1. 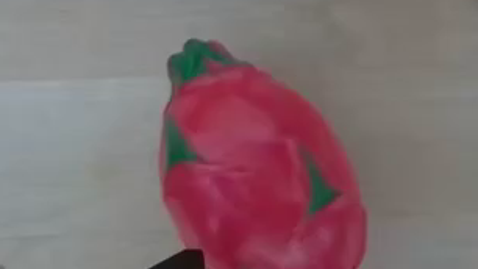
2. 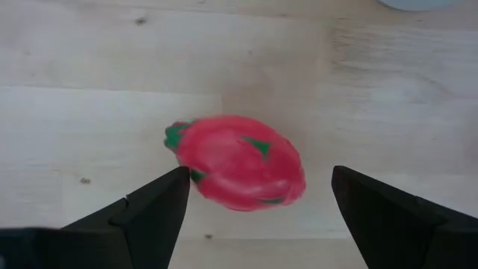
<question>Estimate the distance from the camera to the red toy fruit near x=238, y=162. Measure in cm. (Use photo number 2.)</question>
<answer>10.8 centimeters</answer>
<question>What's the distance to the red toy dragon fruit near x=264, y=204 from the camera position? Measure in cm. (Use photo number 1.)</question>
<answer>11.2 centimeters</answer>
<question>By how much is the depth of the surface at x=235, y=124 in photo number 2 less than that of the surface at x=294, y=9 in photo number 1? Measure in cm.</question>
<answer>3.4 centimeters</answer>
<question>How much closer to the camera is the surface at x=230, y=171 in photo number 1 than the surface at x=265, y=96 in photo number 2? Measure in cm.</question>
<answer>3.3 centimeters</answer>
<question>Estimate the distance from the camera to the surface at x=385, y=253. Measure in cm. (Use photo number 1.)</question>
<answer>15.4 centimeters</answer>
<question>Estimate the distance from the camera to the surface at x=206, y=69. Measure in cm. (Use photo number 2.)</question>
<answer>14.3 centimeters</answer>
